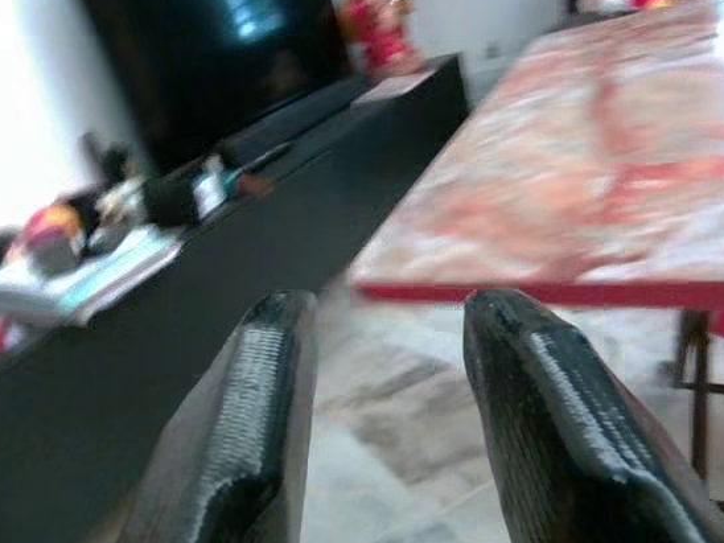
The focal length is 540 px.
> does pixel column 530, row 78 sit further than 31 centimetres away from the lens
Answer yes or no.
yes
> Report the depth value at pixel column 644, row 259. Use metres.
Around 0.279 metres.
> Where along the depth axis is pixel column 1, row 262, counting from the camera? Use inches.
Roughly 39.2 inches from the viewpoint.
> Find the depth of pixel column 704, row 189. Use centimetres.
Roughly 32.5 centimetres.
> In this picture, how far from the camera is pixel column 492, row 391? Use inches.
Looks like 3.3 inches.
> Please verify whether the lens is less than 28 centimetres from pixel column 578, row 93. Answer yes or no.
no
